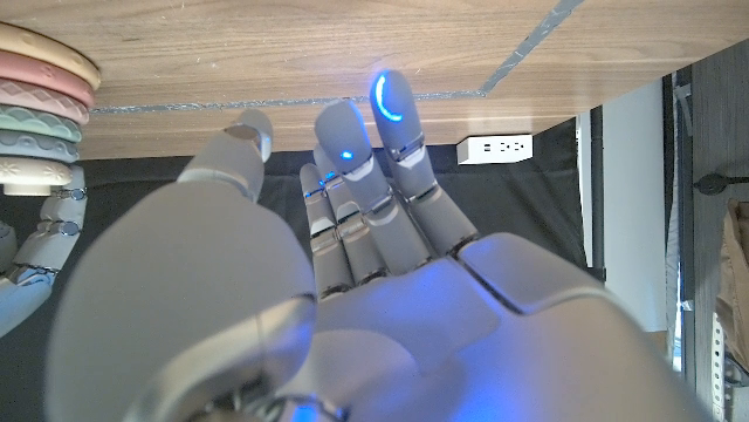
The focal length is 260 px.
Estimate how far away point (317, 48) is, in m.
0.245
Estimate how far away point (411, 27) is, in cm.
22.2
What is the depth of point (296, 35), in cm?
22.5
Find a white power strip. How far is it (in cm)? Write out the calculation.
Location: (508, 148)
Endpoints: (458, 150), (531, 148)
Apparent size = sqrt((531 - 458)^2 + (150 - 148)^2) = 73 px
Physical size: about 15.2 cm
Distance from the camera = focal length * physical size / apparent size = 260 * 15.2 / 73 = 54.1 cm
